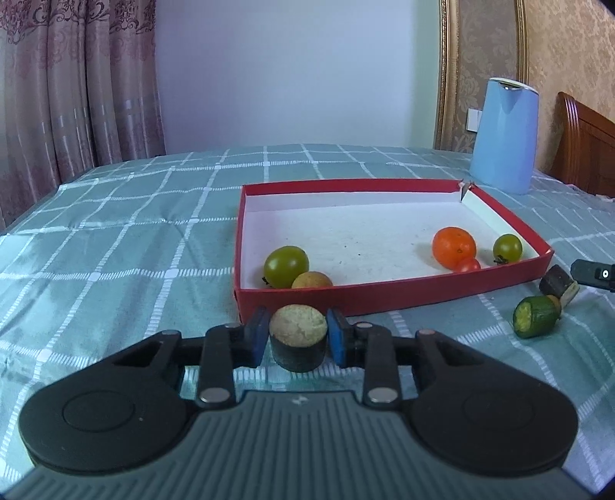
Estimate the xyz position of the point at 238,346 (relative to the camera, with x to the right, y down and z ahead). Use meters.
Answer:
(-0.023, 0.037, 0.098)

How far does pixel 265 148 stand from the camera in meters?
0.628

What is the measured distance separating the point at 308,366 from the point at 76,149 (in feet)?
3.199

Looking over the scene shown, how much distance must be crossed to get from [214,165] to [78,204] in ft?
0.871

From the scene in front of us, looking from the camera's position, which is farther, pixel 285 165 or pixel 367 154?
pixel 367 154

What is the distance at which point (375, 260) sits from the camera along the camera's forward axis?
0.256 meters

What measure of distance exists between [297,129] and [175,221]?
3.042ft

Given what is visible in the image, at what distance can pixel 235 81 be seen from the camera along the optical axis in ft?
3.428

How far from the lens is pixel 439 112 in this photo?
0.900 meters

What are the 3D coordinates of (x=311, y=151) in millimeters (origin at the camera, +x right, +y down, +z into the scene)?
(24, -203, 607)

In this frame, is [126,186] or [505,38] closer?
[126,186]

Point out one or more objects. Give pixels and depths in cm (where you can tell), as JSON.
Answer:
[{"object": "tabletop", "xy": [115, 250], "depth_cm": 26.6}, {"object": "dark-skinned stub", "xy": [298, 340], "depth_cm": 12.3}, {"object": "brownish fruit", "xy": [311, 280], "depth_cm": 19.0}, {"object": "red tray", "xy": [384, 298], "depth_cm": 18.8}, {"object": "blue kettle", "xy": [504, 135], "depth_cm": 43.0}, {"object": "small red tomato", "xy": [467, 264]}]

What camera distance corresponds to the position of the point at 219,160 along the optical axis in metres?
0.553

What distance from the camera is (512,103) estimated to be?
38.8cm

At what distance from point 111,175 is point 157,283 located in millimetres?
409

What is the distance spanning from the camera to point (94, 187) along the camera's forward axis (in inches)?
17.65

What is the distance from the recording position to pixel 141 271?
0.781 ft

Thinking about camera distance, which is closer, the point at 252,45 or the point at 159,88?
the point at 252,45
